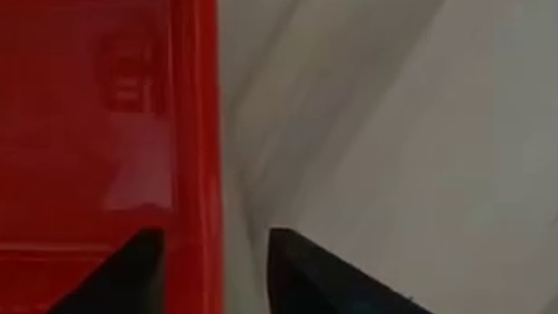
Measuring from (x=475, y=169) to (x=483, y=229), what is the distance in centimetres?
2.8

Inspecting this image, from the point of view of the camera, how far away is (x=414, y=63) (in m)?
0.25

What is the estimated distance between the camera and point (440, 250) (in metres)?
0.27

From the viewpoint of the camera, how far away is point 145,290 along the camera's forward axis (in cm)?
7.6

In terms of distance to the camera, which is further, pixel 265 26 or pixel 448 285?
pixel 448 285

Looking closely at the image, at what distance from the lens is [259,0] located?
0.24m

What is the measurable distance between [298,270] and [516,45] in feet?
0.63

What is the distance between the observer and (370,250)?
27.2cm

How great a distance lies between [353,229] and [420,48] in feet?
0.26

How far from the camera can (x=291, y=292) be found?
0.09 metres

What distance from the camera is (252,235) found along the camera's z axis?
10.46 inches

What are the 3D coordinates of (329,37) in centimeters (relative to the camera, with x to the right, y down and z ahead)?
(1.9, -4.7, 24.4)

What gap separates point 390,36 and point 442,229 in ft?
0.28

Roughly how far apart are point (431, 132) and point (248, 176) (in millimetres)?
77

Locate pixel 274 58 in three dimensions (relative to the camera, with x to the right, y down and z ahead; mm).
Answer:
(-3, -40, 245)

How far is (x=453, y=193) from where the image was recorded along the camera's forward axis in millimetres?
266

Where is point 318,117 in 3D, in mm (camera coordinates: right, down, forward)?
(15, -16, 253)

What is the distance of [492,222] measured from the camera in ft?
0.89

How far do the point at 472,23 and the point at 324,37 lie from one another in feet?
0.18
